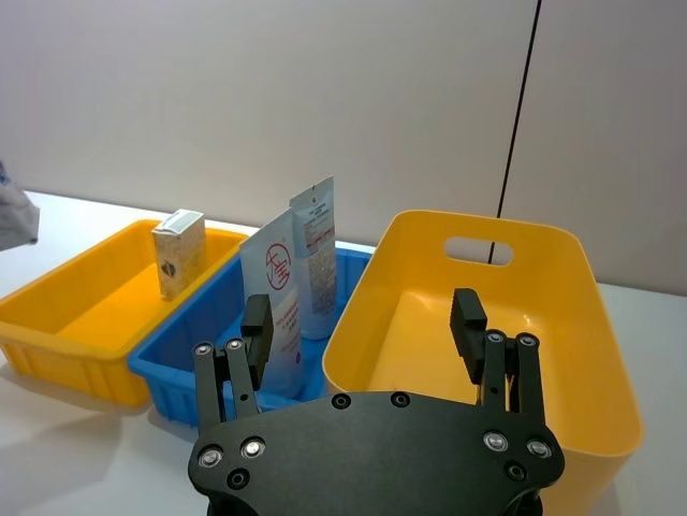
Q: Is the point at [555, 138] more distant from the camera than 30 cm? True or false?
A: True
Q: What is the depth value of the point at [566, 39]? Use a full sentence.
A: The distance between the camera and the point at [566, 39] comes out to 46.3 cm.
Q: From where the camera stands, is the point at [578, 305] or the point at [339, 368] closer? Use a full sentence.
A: The point at [578, 305] and the point at [339, 368] differ in depth, and the closer of them is the point at [339, 368].
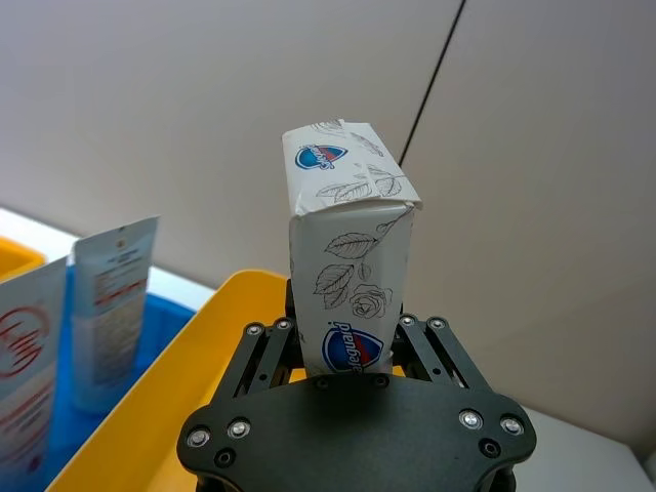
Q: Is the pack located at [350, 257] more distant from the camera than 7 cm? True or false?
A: True
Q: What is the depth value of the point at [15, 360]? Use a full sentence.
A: The distance between the camera and the point at [15, 360] comes out to 21.1 cm.
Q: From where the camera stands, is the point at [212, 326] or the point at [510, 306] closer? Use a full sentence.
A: The point at [212, 326] and the point at [510, 306] differ in depth, and the closer of them is the point at [212, 326].
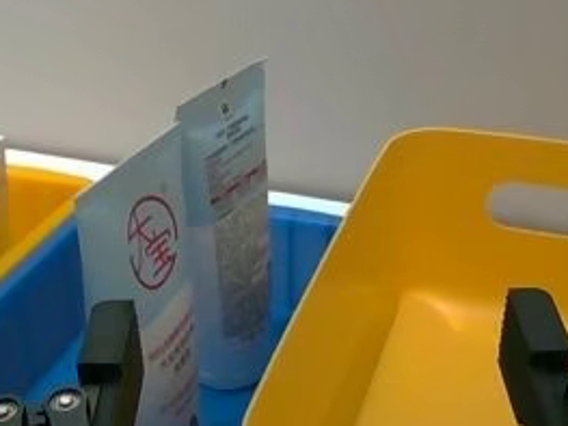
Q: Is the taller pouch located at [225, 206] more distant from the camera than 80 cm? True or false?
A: False
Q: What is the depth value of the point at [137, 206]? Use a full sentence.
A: The distance between the camera and the point at [137, 206] comes out to 32.1 cm.
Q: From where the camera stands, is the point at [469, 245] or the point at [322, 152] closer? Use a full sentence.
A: The point at [469, 245] and the point at [322, 152] differ in depth, and the closer of them is the point at [469, 245].
